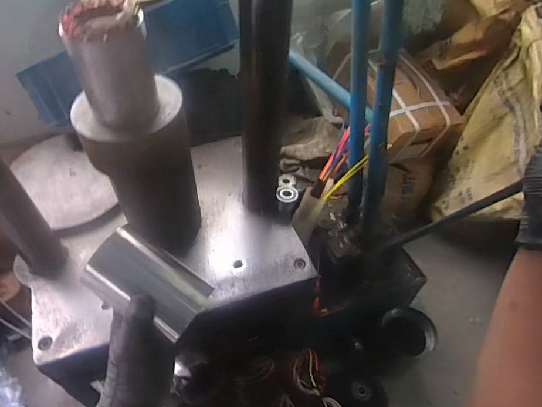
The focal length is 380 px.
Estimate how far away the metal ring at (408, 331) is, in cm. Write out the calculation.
Opposite edges: (381, 331), (437, 331)
True span ≈ 12.6 cm
Apparent span = 437 - 381 = 56 px
Depth = focal length × true span / apparent span = 380 × 12.6 / 56 = 85.5 cm
